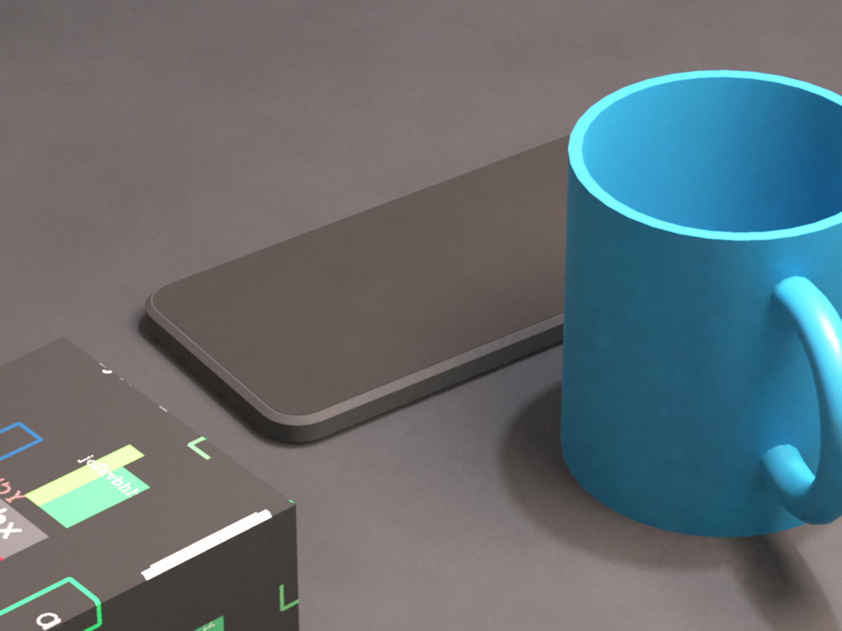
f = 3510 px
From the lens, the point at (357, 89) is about thirty-nine inches away.
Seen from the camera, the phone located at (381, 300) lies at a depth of thirty-five inches.
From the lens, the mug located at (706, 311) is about thirty-one inches away.
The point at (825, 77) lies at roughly thirty-nine inches from the camera.
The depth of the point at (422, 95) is thirty-nine inches.
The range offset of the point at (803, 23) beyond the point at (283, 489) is seven inches.
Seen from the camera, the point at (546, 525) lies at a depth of thirty-two inches.
